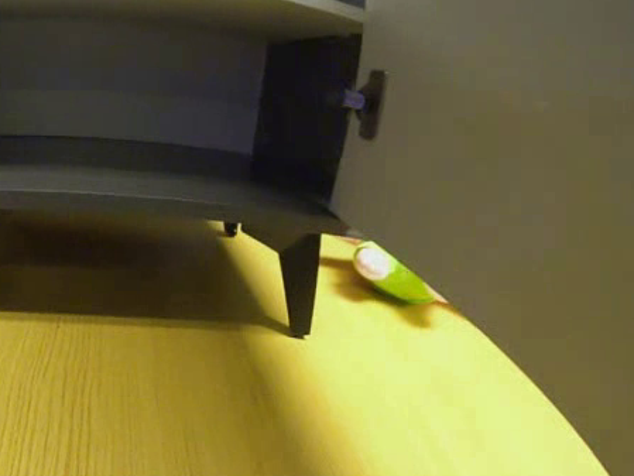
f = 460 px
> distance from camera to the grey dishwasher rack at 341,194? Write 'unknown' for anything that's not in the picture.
unknown
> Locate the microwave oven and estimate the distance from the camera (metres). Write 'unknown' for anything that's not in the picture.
unknown
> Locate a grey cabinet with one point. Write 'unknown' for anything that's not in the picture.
115,88
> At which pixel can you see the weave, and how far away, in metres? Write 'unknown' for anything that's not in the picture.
unknown
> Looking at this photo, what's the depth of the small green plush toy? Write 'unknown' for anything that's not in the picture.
Roughly 0.528 metres.
